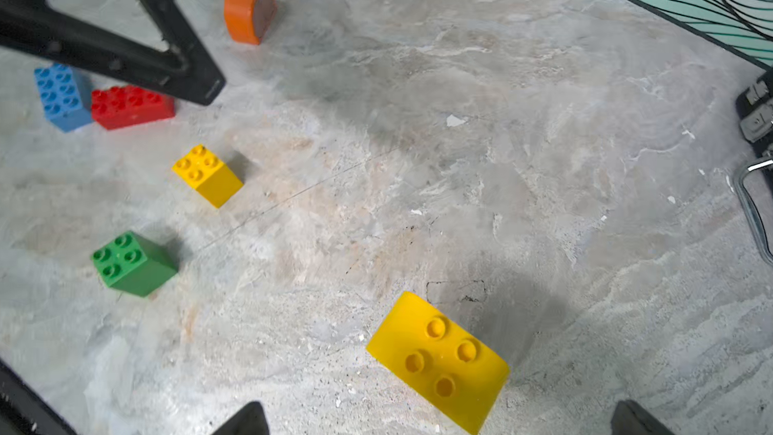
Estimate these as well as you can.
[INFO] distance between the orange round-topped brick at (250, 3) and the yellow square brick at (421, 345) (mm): 412
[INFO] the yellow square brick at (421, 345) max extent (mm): 59
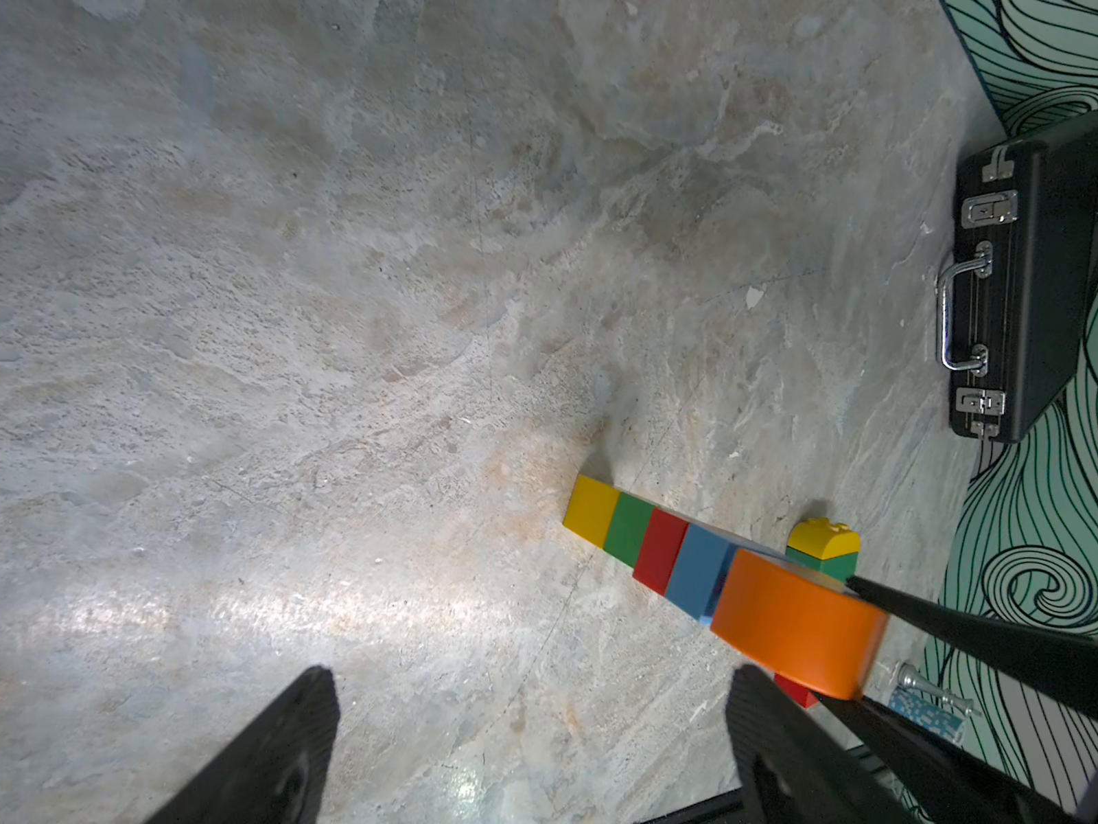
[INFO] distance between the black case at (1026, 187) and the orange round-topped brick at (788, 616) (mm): 553
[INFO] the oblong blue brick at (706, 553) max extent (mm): 32
